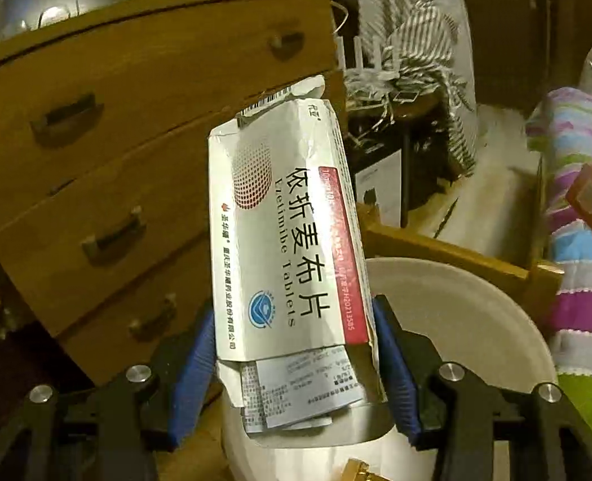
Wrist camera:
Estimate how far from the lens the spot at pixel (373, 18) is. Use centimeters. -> 112cm.
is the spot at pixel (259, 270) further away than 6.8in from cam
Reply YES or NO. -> NO.
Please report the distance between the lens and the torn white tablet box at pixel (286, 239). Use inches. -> 4in.
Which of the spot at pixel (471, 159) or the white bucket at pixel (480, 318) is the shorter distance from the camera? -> The white bucket at pixel (480, 318).
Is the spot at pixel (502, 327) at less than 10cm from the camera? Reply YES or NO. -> NO.
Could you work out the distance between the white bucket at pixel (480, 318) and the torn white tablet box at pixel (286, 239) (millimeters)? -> 237mm.
